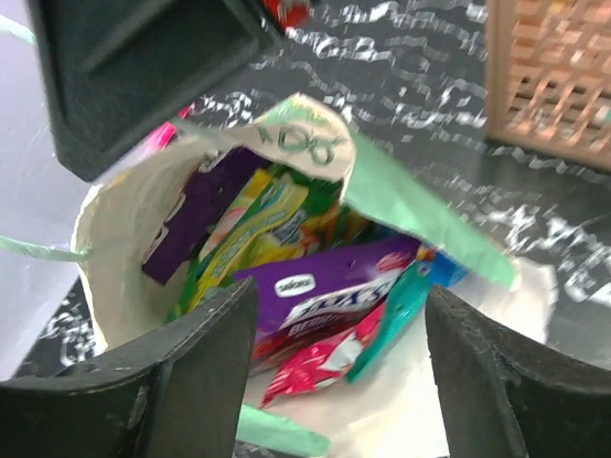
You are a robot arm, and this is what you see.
Which of left or right would make the claim 'the purple snack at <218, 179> isn't on the gripper's ___' the truth, judging by the camera view? Answer: Right.
Which sideways direction, left or right, would bring the gripper nearer to the purple snack as the camera sees it? Answer: Left.
If you rotated this photo by 180 degrees, would the small red packet at <324, 361> be the lower of the two, compared with the purple snack? Answer: No.
